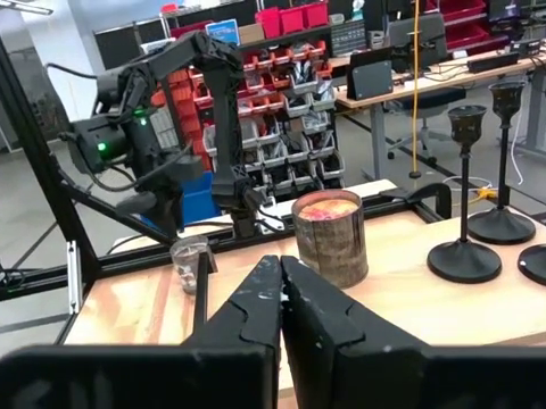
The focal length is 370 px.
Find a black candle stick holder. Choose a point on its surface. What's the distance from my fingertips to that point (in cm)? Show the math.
Where the fingertips would meet: pixel (276, 270), depth ≈ 10.9 cm
Black candle stick holder: pixel (497, 226), depth ≈ 42.1 cm
Ahead = object depth - fingertip depth = 42.1 - 10.9 = 31.2 cm
Right of the fingertips ≈ 28.4 cm
Down from the fingertips ≈ 0.3 cm
Distance = sqrt(ahead^2 + right^2 + down^2) = sqrt(31.2^2 + 28.4^2 + 0.3^2) = 42.2 cm
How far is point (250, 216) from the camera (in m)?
0.805
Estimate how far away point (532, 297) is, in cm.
33.7
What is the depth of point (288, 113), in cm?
233.9
